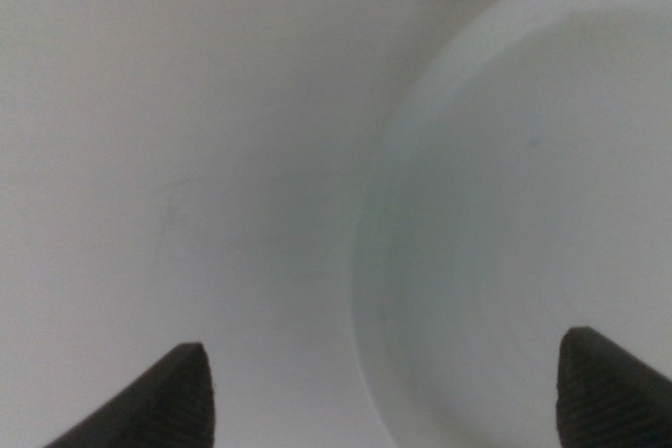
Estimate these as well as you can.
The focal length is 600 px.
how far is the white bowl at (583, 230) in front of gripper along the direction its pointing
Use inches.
3 in
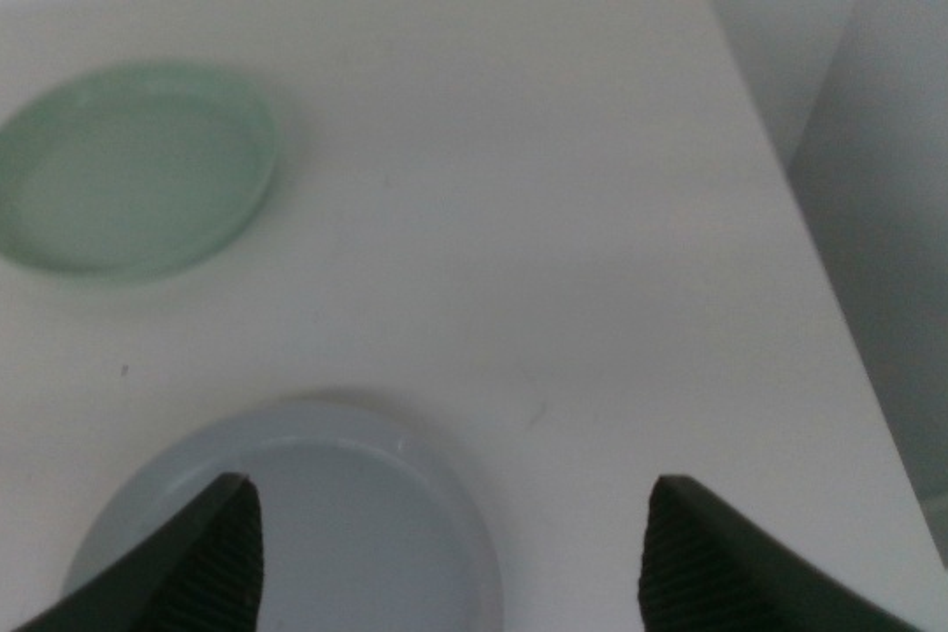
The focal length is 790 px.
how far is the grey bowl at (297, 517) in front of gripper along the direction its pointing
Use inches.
8 in
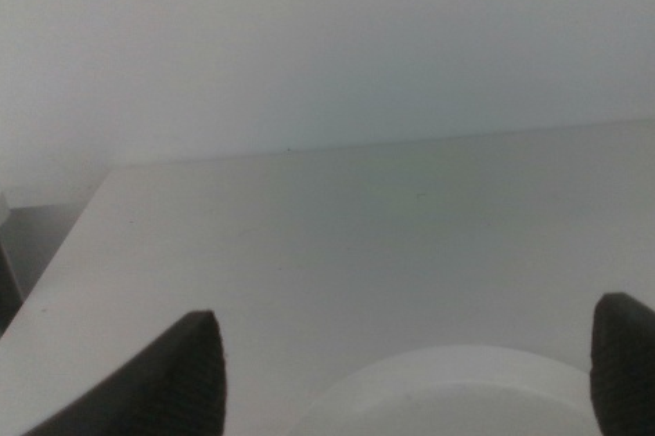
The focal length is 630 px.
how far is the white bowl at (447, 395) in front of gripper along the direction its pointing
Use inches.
7 in
